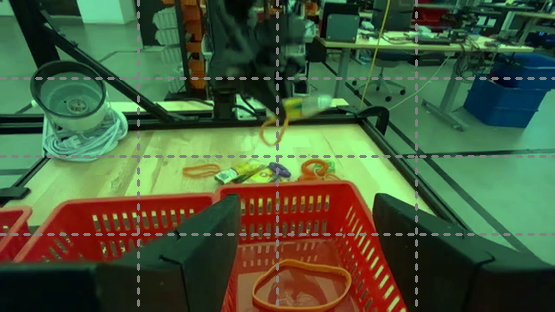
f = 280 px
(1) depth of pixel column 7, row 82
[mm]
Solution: ~2824 mm
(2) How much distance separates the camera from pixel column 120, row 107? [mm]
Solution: ~732 mm
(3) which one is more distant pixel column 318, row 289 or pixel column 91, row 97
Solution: pixel column 91, row 97
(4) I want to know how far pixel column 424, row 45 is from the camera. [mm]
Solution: ~2395 mm
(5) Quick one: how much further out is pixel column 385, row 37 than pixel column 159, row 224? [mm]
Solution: ~2335 mm
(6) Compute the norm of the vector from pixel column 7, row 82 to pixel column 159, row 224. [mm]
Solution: ~3817 mm
